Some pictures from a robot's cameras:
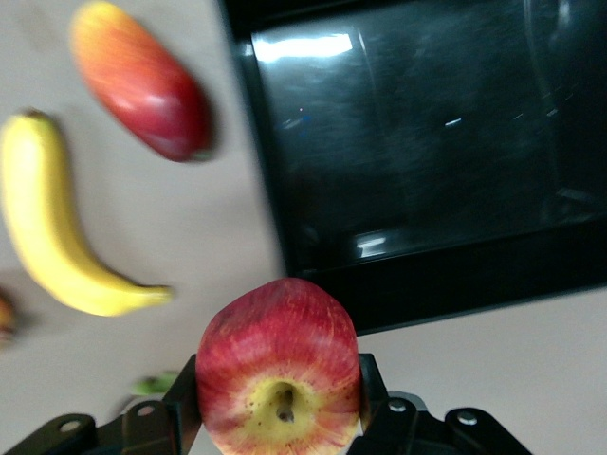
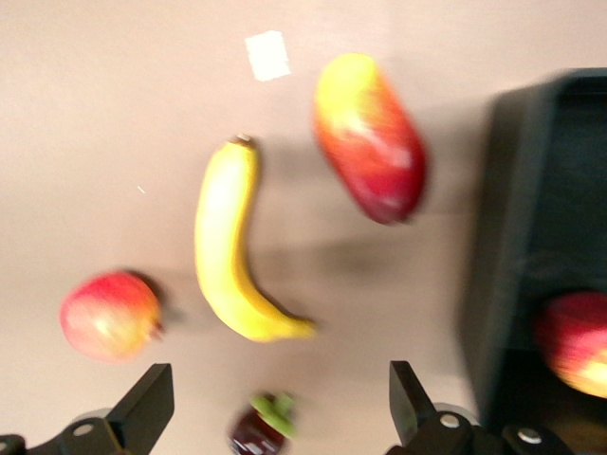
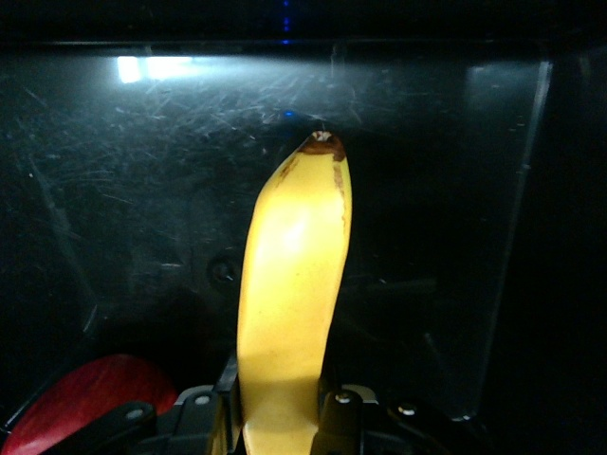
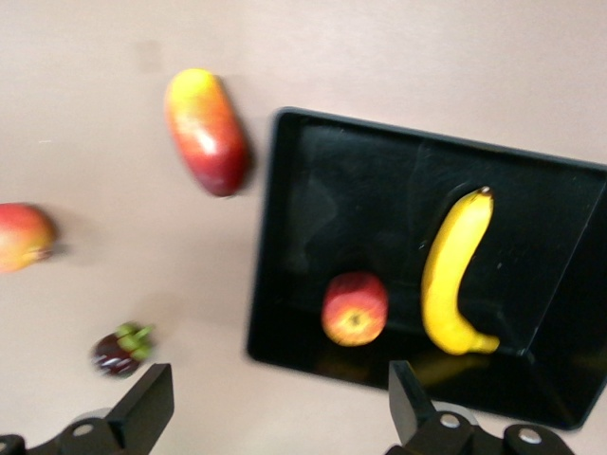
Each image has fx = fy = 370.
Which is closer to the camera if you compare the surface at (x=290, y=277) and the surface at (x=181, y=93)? That would be the surface at (x=181, y=93).
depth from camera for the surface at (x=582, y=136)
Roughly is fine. Somewhere near 34 cm.
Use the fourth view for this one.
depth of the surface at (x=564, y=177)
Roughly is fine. The camera is 35 cm from the surface at (x=564, y=177).
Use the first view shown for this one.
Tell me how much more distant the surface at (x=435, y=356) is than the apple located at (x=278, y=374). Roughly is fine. Around 25 cm, I think.
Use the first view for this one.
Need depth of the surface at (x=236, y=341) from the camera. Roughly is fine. Maybe 13 cm.
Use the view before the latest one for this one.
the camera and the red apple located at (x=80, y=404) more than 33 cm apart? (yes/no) No
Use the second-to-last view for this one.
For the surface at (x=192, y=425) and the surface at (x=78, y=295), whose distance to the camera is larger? Farther: the surface at (x=78, y=295)
